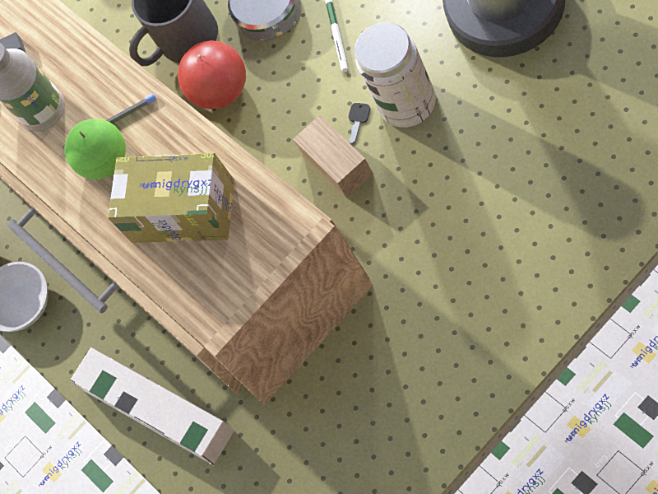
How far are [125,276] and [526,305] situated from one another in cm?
42.9

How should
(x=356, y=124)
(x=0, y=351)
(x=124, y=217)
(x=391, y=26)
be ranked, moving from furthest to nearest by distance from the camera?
(x=0, y=351) → (x=356, y=124) → (x=391, y=26) → (x=124, y=217)

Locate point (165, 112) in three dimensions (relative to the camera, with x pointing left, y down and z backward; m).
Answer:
(0.176, -0.145, -1.676)

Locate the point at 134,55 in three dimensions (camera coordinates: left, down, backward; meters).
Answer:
(0.232, -0.228, -1.847)

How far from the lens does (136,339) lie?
1.769 meters

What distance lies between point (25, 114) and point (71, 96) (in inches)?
2.56

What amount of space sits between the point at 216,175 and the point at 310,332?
21.7 cm

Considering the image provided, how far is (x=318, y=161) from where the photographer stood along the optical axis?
174.9 centimetres

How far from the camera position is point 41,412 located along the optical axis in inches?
107.43

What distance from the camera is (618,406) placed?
97.04 inches

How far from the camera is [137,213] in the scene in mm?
1558

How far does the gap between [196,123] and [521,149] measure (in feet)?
1.202

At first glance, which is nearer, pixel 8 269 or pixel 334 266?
pixel 334 266

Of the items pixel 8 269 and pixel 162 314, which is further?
pixel 8 269

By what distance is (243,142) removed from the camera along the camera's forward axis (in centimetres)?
183.3

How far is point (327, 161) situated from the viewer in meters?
1.746

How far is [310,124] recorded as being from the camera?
1.770 m
